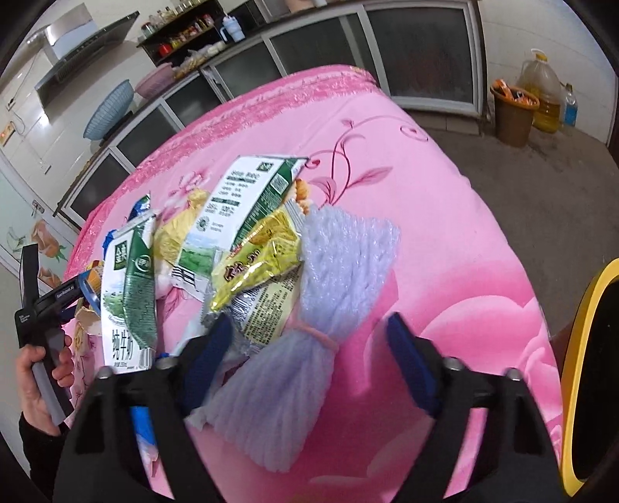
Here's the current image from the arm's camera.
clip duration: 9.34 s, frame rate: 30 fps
How far is the yellow snack bag at <259, 263> located from pixel <319, 360>? Use a full sentence.
Measured in 3D, the distance from the yellow snack bag at <259, 263> to pixel <319, 360> is 2.7 inches.
Can you see whether pixel <286, 204> or pixel <235, 274> is farther from the camera? Use a full sentence.
Of the two, pixel <286, 204> and pixel <235, 274>, the farther is pixel <286, 204>.
Depth of pixel <450, 234> from the viewer? Use a full sentence.
The estimated depth of pixel <450, 234> from the camera is 5.7 inches.
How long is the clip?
9.34 s
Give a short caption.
Snack packages on a pink tablecloth
How far from the camera would you say the yellow snack bag at <259, 263> is? Use a full sentence.
The estimated depth of the yellow snack bag at <259, 263> from the camera is 5.6 inches.
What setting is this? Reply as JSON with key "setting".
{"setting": "kitchen"}
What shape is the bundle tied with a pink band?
Like a bow, pinched in the middle
